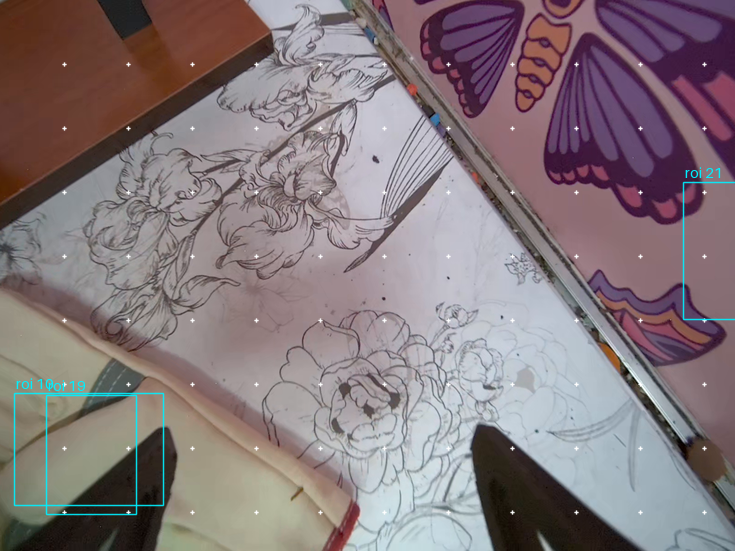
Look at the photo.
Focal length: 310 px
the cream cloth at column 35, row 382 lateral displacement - 15.6 centimeters left
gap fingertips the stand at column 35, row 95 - 28.8 centimeters
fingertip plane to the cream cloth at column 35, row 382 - 5.9 centimeters
